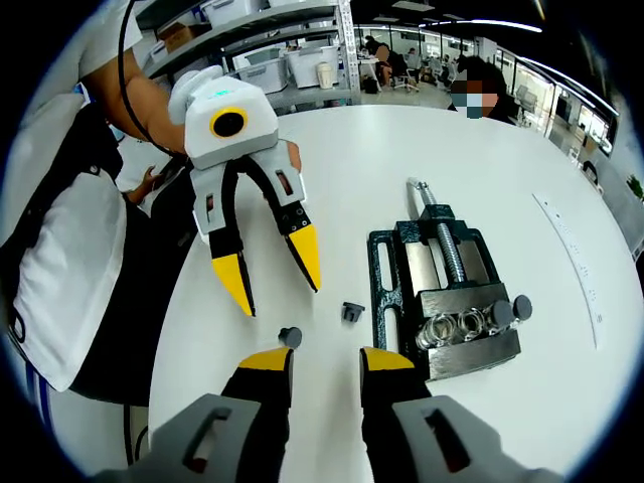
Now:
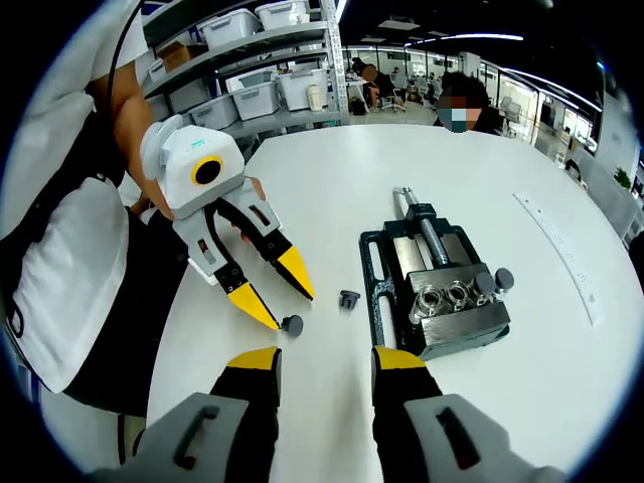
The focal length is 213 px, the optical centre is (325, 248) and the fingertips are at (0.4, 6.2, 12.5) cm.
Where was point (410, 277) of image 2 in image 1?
[421, 296]
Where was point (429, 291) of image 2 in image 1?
[441, 318]
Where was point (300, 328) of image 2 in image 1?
[298, 341]
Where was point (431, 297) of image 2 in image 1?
[442, 325]
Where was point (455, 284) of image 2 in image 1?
[470, 311]
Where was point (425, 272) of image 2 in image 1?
[438, 291]
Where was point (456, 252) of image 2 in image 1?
[473, 263]
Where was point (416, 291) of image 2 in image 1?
[426, 315]
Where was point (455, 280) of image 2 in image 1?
[470, 305]
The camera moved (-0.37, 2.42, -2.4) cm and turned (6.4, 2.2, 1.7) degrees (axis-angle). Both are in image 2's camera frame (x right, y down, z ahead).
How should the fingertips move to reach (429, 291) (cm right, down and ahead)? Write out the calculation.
Same point in image 1: (441, 318)
Lens distortion: too large to triangulate
Estimated depth ≈ 13.5 cm
Right of the camera ≈ 7.3 cm
Down from the camera ≈ 3.0 cm
Offset = (right, down, depth) - fingertips = (7.3, 3.0, 13.5) - (0.4, 6.2, 12.5) = (6.9, -3.2, 1.0) cm
If I closed now, would that point be between the fingertips? no
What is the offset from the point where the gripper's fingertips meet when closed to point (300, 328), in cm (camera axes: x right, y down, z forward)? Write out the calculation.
Same point in image 1: (298, 341)
Lens distortion: small
Without the rotation = (298, 341) rotated by (-6.4, -2.2, -1.7) degrees = (291, 372)
Shift in y = 372 - 328 = 44 px
Pixels from centre = 372 - 248 = 124 px
Depth = (focal length * move down - pixels from centre * move ahead) / shift = (213 * 2.42 - 124 * (-2.4)) / 44 = (515.46 - (-297.6)) / 44 = 813.06 / 44 = 18.5 cm
Right of the camera ≈ -2.3 cm
Down from the camera ≈ 7.3 cm
Offset = (right, down, depth) - fingertips = (-2.3, 7.3, 18.5) - (0.4, 6.2, 12.5) = (-2.7, 1.1, 6.0) cm
If I closed now, would that point be between the fingertips? no
